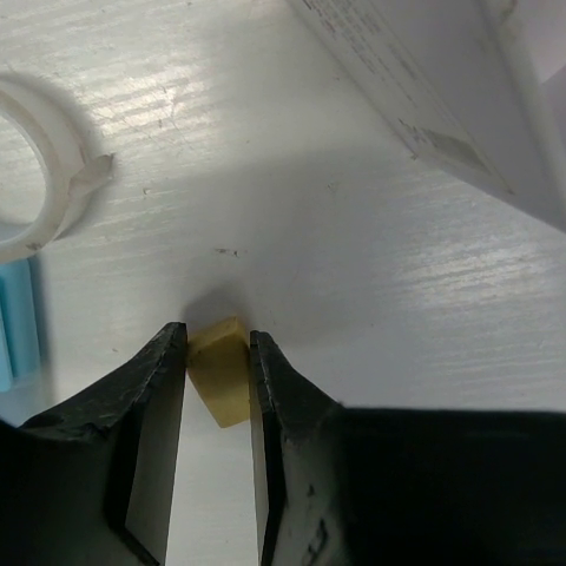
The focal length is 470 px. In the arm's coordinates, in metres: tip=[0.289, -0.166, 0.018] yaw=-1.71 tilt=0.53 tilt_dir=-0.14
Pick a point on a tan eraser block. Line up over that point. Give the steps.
Tan eraser block: at (218, 348)
Going straight down, the gripper lands at: (217, 339)
Gap right in the picture ≈ 0.001 m
Gap up in the picture ≈ -0.001 m
Picture right, in the arm's axes = (cos(yaw), sin(yaw)) = (cos(-1.71), sin(-1.71)) = (-0.139, -0.990)
Picture up, in the arm's axes = (-sin(yaw), cos(yaw)) = (0.990, -0.139)
Move = gap right × picture right + gap up × picture up = 0.001 × (-0.139, -0.990) + (-0.001) × (0.990, -0.139) = (-0.001, -0.001) m
New position = tip + move = (0.289, -0.166) + (-0.001, -0.001) = (0.288, -0.167) m
Distance to move = √((-0.001)² + (-0.001)²) = 0.001 m
Lined up before moving (within 0.02 m)? 0.001 < 0.02, so yes
